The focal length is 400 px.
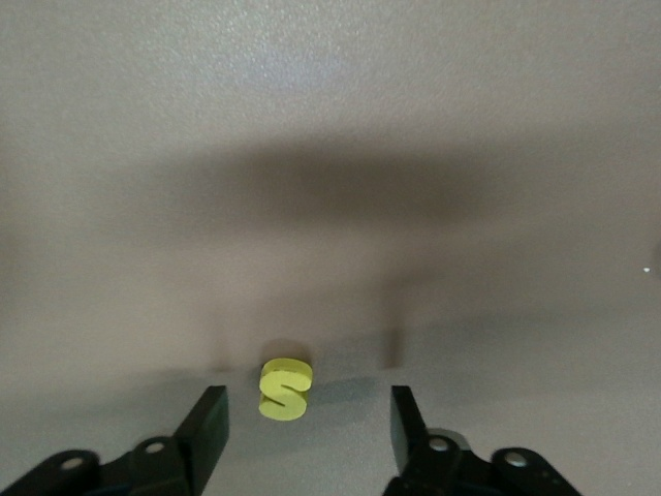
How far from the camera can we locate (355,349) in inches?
6.19

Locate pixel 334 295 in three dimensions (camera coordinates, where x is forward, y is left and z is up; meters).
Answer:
(0.149, 0.000, -0.016)

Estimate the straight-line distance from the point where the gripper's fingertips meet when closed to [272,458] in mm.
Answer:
35

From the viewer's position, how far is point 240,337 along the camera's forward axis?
155mm

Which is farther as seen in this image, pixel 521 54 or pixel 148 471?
pixel 521 54

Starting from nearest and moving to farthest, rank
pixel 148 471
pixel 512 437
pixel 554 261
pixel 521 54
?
pixel 148 471 → pixel 521 54 → pixel 554 261 → pixel 512 437

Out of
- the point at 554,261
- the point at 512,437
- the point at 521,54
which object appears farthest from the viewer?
the point at 512,437

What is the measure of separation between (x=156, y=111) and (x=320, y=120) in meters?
0.052

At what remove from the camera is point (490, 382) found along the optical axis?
16.4 centimetres

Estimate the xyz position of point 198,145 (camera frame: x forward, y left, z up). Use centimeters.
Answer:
(13.0, 4.4, 3.5)

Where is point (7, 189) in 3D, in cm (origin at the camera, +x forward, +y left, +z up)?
(13.4, 11.0, 2.1)

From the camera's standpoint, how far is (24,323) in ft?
0.495

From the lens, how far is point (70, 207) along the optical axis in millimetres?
136

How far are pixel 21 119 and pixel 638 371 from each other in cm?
24.6

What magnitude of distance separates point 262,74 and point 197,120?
0.025 metres

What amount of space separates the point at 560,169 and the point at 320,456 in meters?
0.149

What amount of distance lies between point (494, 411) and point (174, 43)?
0.182 metres

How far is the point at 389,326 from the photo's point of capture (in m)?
0.154

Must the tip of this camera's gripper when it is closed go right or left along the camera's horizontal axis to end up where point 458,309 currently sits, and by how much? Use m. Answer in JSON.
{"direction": "right", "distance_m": 0.058}

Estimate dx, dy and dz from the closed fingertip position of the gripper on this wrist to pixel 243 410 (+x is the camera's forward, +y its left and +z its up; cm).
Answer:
(0.2, 2.7, -0.4)

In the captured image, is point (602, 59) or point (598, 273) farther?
point (598, 273)

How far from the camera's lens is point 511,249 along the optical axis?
0.474 ft

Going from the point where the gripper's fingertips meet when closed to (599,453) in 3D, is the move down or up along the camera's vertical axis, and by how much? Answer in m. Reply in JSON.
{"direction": "down", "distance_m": 0.028}

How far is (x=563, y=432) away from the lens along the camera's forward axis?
0.174 metres

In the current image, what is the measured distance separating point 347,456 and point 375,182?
0.121 metres

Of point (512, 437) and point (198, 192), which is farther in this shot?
point (512, 437)

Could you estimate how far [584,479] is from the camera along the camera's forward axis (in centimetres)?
18.3
